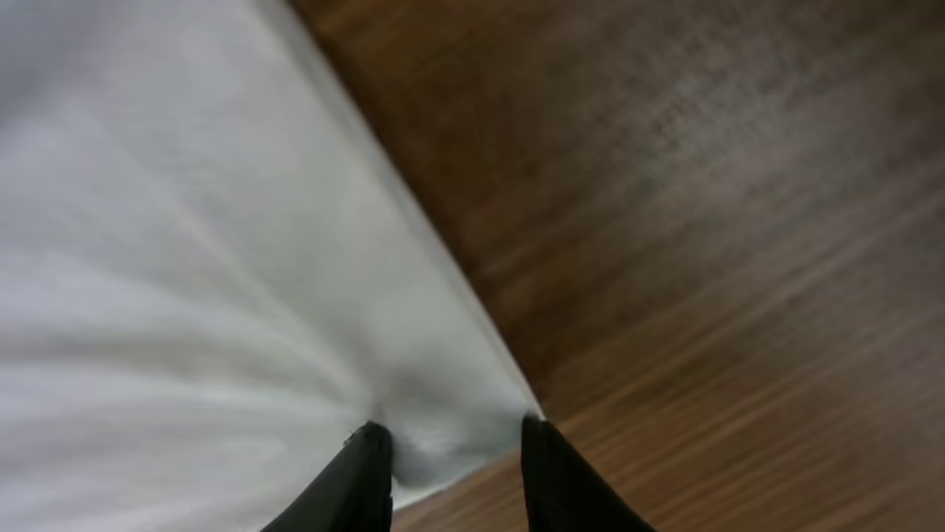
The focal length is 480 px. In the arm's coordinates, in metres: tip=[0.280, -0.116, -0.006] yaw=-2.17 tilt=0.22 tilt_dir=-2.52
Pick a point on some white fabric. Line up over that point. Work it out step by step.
White fabric: pixel (241, 312)
Going straight down, the gripper lands at: (460, 416)
Gap right in the image ≈ -0.037 m
Gap up in the image ≈ 0.031 m
Image right, in the arm's axes = (cos(yaw), sin(yaw)) = (cos(-2.17), sin(-2.17)) = (-0.564, -0.826)
Image up, in the arm's axes = (-sin(yaw), cos(yaw)) = (0.826, -0.564)
Move = gap right × image right + gap up × image up = -0.037 × (-0.564, -0.826) + 0.031 × (0.826, -0.564) = (0.046, 0.013) m
Target = tip + move = (0.280, -0.116) + (0.046, 0.013) = (0.326, -0.103) m
Distance to move = √(0.046² + 0.013²) = 0.048 m
Lined up before the move (within 0.02 m)? 0.048 ≥ 0.02, so no
